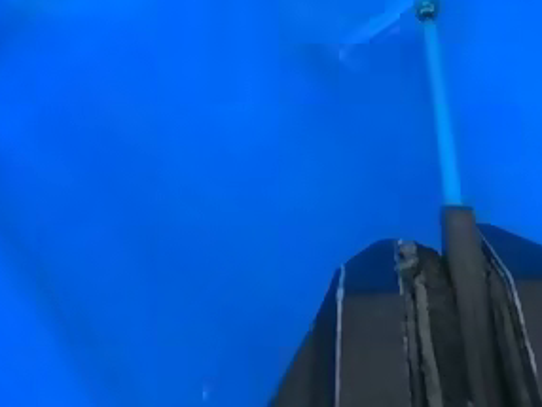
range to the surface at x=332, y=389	0.064 m
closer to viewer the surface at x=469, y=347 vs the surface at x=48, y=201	the surface at x=469, y=347
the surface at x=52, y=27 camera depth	0.215 m
